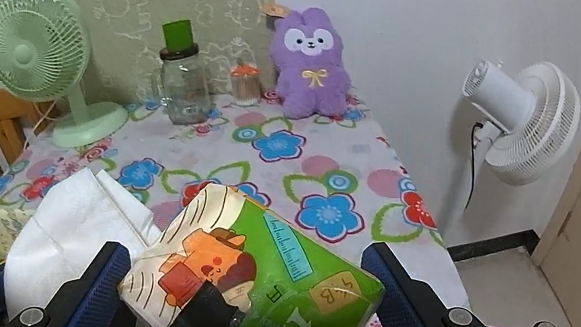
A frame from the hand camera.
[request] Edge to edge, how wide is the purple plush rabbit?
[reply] roughly 4.7 inches
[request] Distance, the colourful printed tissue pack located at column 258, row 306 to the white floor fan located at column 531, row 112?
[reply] That's roughly 28.5 inches.
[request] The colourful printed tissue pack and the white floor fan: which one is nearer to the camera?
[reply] The colourful printed tissue pack is the nearer one.
